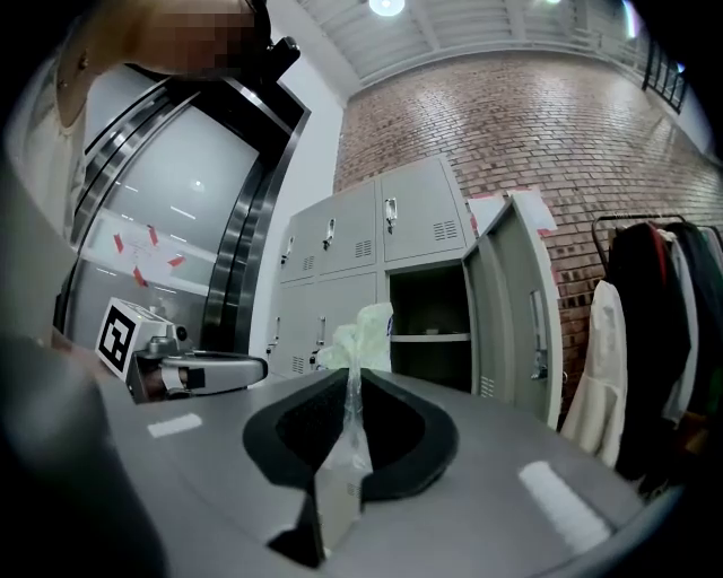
Input: Say which is more distant from the camera: the spot at (449, 177) or the spot at (495, 371). Reply in plain English.
Output: The spot at (449, 177), by depth.
Input: Which of the spot at (288, 283) and the spot at (374, 133) is at the front, depth-wise? Reply in plain English.
Output: Closer: the spot at (288, 283)
Input: The spot at (315, 324) — depth? Reply in plain English.
Output: Its depth is about 647 millimeters.
Input: Depth of the spot at (293, 340) from the viewer? Reply in plain English.
Output: About 690 millimeters from the camera.
Input: What is the distance between the camera and the spot at (380, 296)? Reply in plain English.
Output: 545 millimeters.
